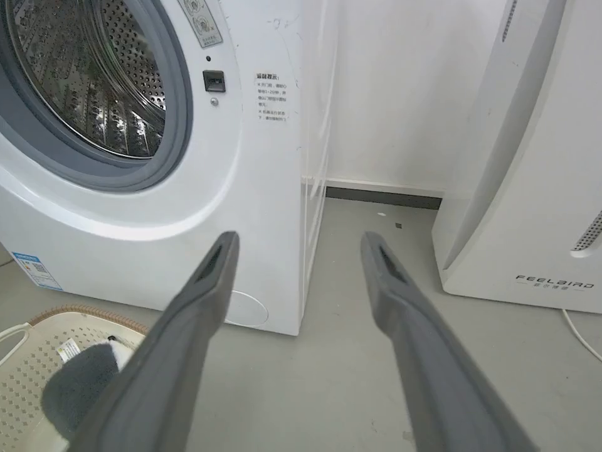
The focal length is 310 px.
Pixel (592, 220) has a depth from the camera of 50 cm.
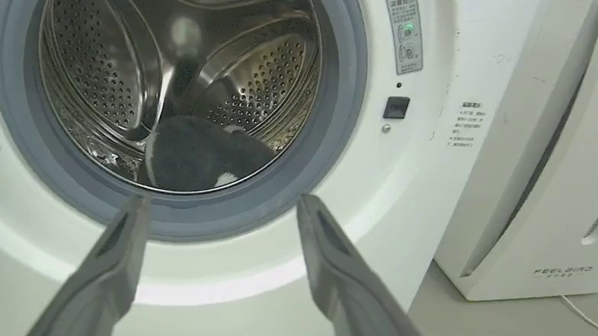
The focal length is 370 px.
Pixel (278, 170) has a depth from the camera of 44 cm.
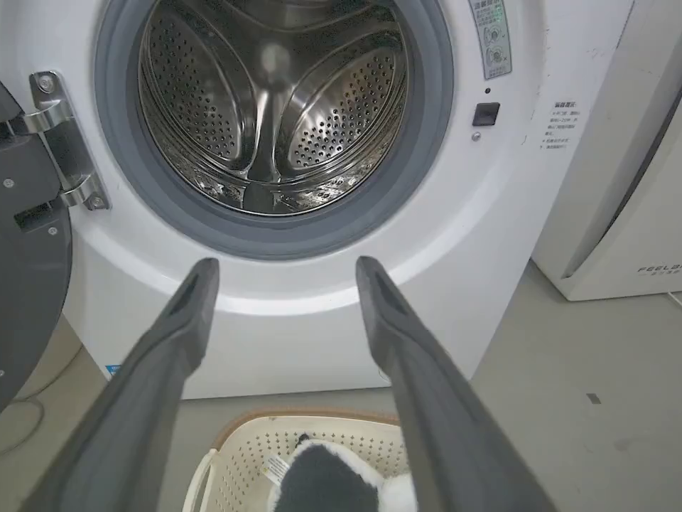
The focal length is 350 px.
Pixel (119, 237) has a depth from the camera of 38 cm.
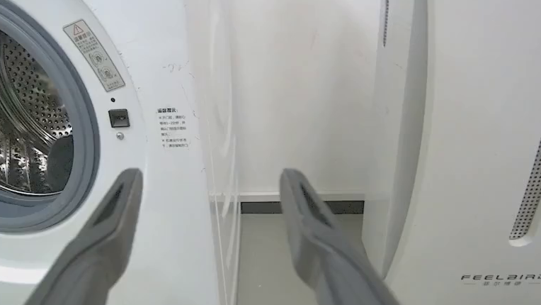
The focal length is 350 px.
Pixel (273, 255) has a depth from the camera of 90 cm.
